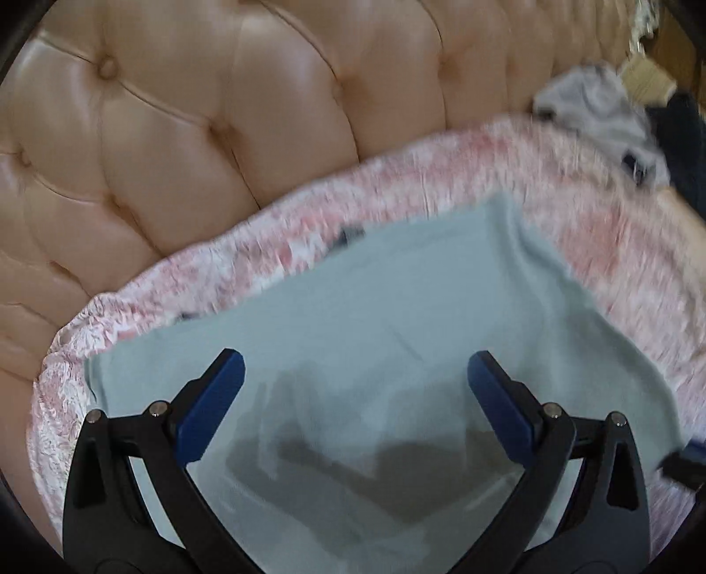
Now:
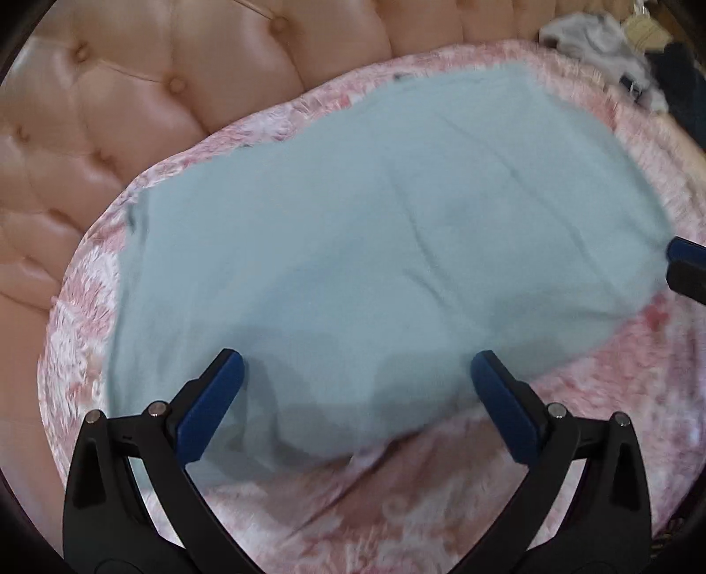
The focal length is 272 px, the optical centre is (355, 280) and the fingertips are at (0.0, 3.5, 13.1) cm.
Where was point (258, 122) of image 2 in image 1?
[204, 257]
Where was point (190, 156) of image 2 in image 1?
[137, 302]
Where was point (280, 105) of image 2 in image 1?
[226, 236]
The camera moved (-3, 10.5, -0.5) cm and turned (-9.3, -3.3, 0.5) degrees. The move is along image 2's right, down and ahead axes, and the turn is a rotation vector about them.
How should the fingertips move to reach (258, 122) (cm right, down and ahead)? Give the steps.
Same point in image 1: (204, 257)
Lens distortion: too large to triangulate
Depth by eye: about 23.4 cm
Right of the camera: about -10.0 cm
Down from the camera: about -16.3 cm
Offset = (right, down, depth) - fingertips = (-10.0, -16.3, 23.4) - (0.0, 3.5, 13.1) = (-10.0, -19.8, 10.3) cm
Between the fingers? no
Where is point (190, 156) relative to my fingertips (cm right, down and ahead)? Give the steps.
Same point in image 1: (137, 302)
Lens distortion: too large to triangulate
Depth by eye: about 22.4 cm
Right of the camera: about -17.3 cm
Down from the camera: about -13.0 cm
Offset = (right, down, depth) - fingertips = (-17.3, -13.0, 22.4) - (0.0, 3.5, 13.1) = (-17.3, -16.5, 9.3) cm
Between the fingers? no
